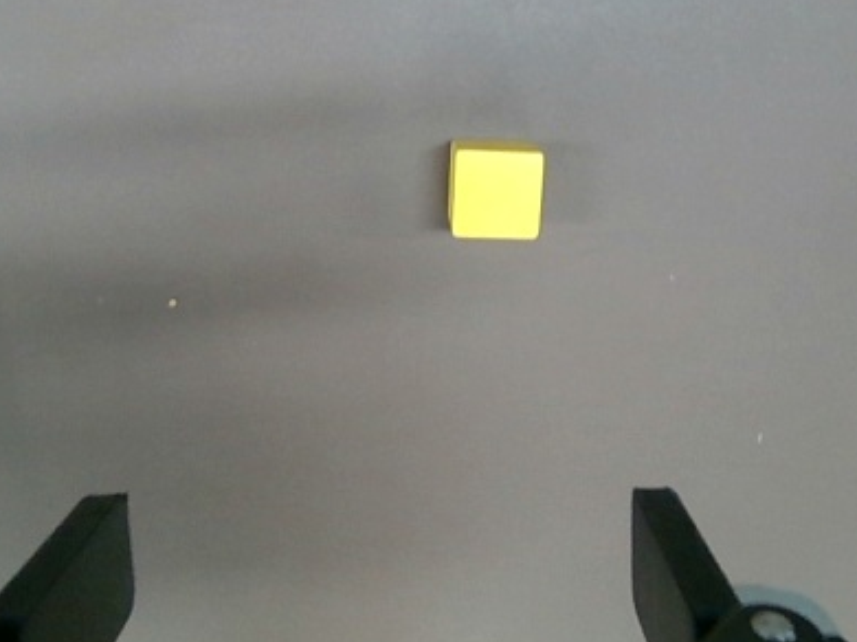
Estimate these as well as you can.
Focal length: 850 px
width of the block (inches): 2
